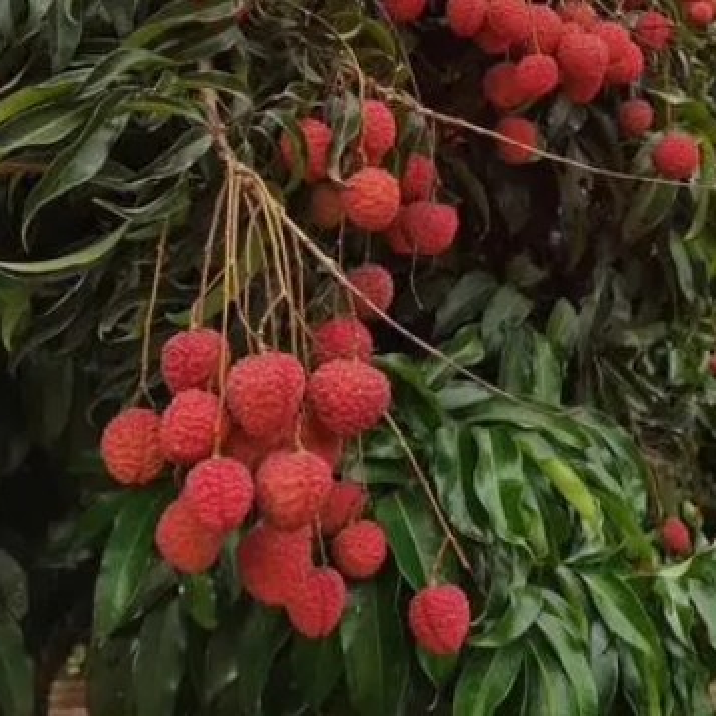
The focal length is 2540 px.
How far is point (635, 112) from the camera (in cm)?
157.7
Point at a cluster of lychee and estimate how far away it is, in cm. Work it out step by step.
Pixel: (276, 469)
Edges: (176, 334), (439, 653)
Size in pixels = sqrt((439 - 176)^2 + (653 - 334)^2) = 413 px
Actual size: about 17.2 cm
Distance from the camera = focal length * actual size / size in pixels = 2540 * 17.2 / 413 = 105.8 cm
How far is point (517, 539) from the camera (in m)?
1.25
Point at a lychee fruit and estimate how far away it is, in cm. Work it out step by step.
Pixel: (266, 393)
Edges: (248, 433), (282, 354)
Size in pixels = sqrt((282 - 248)^2 + (433 - 354)^2) = 86 px
Actual size: about 3.5 cm
Distance from the camera = focal length * actual size / size in pixels = 2540 * 3.5 / 86 = 103.4 cm
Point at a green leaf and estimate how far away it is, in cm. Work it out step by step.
Pixel: (126, 559)
Edges: (100, 637), (150, 489)
Size in pixels = sqrt((150 - 100)^2 + (637 - 489)^2) = 156 px
Actual size: about 7.4 cm
Distance from the camera = focal length * actual size / size in pixels = 2540 * 7.4 / 156 = 120.5 cm
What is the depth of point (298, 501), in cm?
101.9
